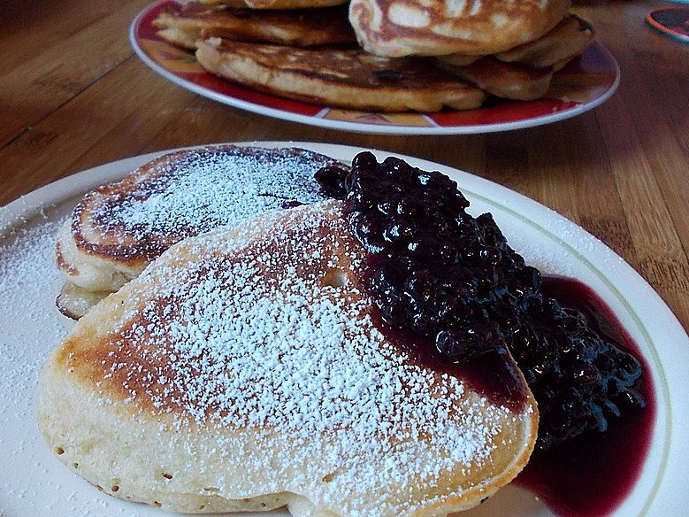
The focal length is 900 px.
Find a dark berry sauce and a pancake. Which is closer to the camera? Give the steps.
Dark berry sauce: at (499, 317), depth ≈ 23.9 cm
Pancake: at (271, 392), depth ≈ 21.6 cm
Compare the depths: 21.6 < 23.9
Answer: pancake
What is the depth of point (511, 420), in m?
0.218
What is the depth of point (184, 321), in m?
0.229
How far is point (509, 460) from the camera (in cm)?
21.3
